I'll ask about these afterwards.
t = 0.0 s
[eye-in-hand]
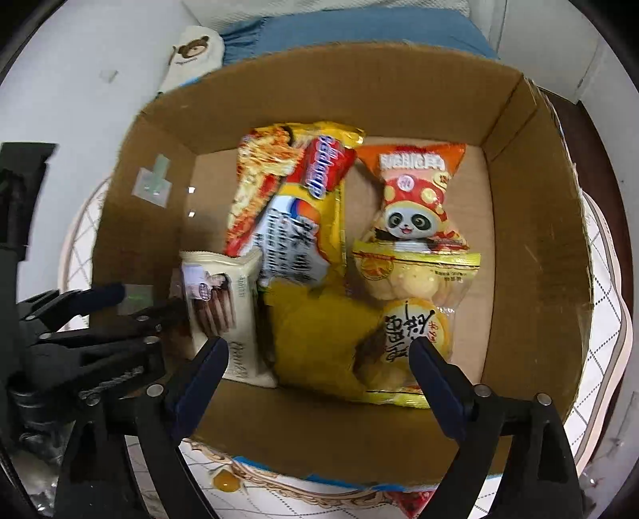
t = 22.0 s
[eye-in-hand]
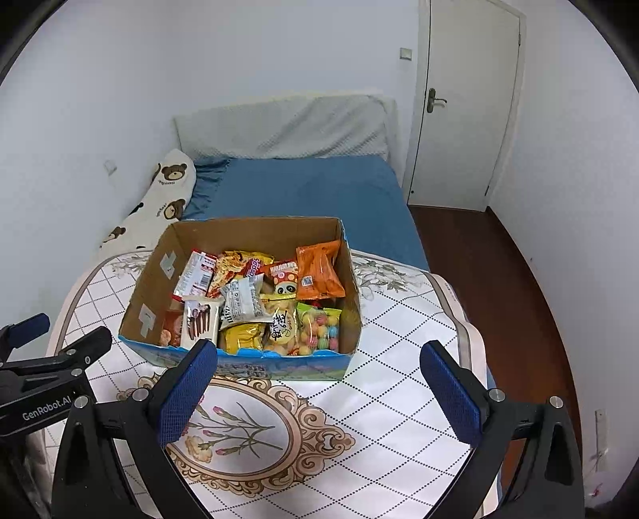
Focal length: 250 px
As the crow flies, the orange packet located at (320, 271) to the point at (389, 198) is 101.3 cm.
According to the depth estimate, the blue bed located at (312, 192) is 128.9 cm from the camera.
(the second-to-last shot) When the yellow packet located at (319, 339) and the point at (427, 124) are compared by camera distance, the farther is the point at (427, 124).
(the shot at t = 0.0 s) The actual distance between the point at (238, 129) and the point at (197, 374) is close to 22.0 cm.
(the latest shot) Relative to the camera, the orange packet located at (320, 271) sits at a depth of 38.9 cm.
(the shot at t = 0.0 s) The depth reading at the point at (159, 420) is 5.3 cm.
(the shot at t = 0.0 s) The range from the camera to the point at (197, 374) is 7.8 cm.
